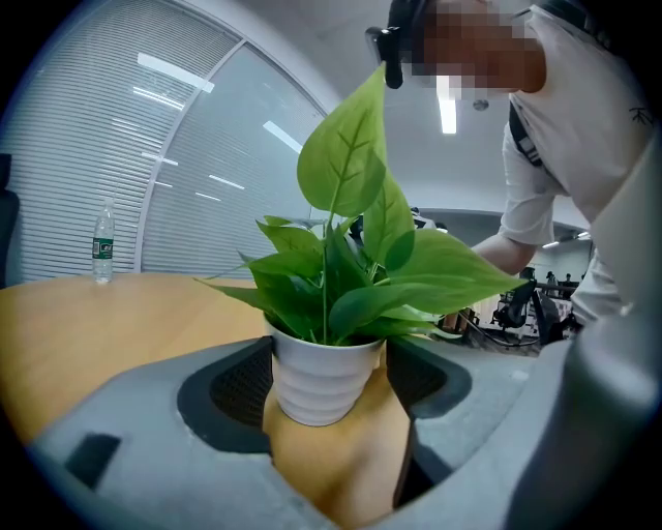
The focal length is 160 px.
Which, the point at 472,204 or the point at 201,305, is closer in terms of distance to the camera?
the point at 201,305

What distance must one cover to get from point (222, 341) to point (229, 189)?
0.858 meters

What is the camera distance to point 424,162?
2393mm

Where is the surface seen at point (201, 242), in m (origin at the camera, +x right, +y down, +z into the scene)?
(-0.673, -0.100, 0.666)

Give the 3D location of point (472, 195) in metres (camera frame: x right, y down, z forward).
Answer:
(2.476, -1.185, 2.078)

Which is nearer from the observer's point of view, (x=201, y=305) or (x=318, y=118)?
(x=201, y=305)

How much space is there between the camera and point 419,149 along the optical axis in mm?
2243

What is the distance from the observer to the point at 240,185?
0.792 metres

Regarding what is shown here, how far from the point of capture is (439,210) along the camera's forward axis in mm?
2525

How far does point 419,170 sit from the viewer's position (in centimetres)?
259.6

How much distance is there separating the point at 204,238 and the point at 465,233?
3644 mm

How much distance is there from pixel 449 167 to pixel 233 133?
10.396ft

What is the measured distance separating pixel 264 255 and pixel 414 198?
3.022 m

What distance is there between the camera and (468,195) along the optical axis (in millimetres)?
2138

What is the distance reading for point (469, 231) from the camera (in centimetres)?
233.2

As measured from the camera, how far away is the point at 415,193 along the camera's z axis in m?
2.777

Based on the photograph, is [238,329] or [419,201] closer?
[238,329]
